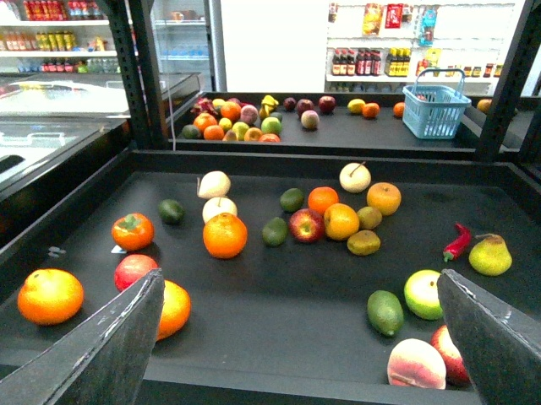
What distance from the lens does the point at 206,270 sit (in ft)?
2.311

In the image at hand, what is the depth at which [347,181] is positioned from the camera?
963mm

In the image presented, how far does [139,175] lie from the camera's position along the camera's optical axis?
1094mm

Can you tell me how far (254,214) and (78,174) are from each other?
1.606 ft

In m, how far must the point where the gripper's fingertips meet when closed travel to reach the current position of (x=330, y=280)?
0.601

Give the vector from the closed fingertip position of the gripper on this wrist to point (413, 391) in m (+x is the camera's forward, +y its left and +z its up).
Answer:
(0.320, -0.173, -0.212)

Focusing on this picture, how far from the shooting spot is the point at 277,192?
0.987 m

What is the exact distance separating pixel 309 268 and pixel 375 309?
0.585 ft

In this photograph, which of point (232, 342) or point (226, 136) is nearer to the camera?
point (232, 342)

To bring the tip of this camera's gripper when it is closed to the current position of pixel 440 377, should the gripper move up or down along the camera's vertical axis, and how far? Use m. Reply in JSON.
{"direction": "down", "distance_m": 0.204}

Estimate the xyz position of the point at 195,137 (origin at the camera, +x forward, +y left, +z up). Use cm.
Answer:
(133.3, 29.7, 27.7)

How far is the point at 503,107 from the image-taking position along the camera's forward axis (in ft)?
3.053

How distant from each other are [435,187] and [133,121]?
37.48 inches

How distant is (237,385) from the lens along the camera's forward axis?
43.6 centimetres

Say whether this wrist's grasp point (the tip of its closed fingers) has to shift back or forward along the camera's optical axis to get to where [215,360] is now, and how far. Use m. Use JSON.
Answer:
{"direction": "forward", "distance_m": 0.426}

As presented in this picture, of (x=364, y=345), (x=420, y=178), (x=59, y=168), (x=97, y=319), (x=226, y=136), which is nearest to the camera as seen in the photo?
(x=97, y=319)

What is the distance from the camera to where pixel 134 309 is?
0.081 meters

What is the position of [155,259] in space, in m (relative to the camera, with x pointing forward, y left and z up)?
(0.734, 0.251, -0.116)

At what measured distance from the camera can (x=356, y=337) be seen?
0.560 m

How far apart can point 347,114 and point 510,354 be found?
176.4 centimetres

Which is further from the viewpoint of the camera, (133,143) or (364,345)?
(133,143)

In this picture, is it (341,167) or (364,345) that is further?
(341,167)

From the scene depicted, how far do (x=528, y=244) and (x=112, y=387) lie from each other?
3.058 ft

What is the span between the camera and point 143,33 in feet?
3.085

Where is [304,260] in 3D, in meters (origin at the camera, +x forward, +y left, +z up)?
(0.731, -0.074, -0.116)

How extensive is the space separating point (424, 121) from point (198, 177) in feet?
3.151

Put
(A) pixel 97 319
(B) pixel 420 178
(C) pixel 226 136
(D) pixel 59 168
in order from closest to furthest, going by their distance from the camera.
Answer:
(A) pixel 97 319 < (D) pixel 59 168 < (B) pixel 420 178 < (C) pixel 226 136
